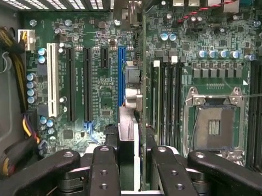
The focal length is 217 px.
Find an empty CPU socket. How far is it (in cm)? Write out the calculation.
Location: (213, 125)
Endpoints: (183, 119), (244, 119)
Apparent span = 244 - 183 = 61 px
Physical span ≈ 7.7 cm
Distance from the camera = focal length · physical span / apparent span = 217 · 7.7 / 61 = 27.4 cm
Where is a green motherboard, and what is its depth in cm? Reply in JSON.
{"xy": [100, 45], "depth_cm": 25.9}
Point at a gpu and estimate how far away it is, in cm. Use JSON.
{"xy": [128, 140], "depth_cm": 11.8}
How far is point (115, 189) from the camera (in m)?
0.073
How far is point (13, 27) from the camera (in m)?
0.242
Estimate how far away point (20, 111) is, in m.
0.256
